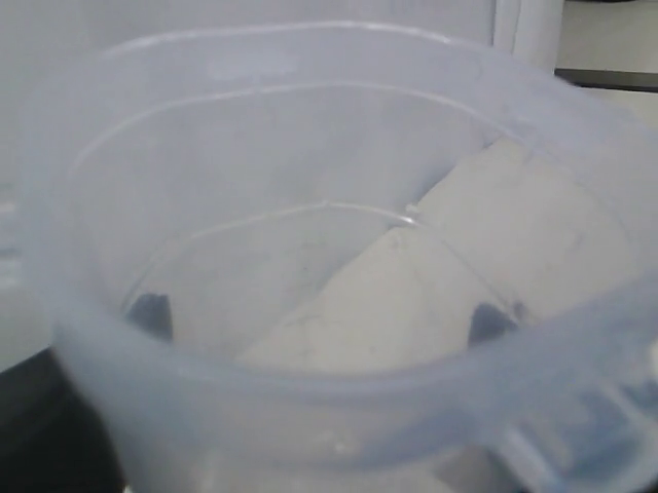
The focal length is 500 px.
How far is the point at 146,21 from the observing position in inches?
11.34

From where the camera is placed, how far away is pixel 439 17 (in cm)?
50.2

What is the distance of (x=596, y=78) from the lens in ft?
2.738

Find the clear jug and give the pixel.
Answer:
[329,410]

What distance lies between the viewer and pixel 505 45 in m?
0.602

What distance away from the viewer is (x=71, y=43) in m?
0.262

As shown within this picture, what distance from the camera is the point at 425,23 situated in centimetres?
48.5

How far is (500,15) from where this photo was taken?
57.8 centimetres
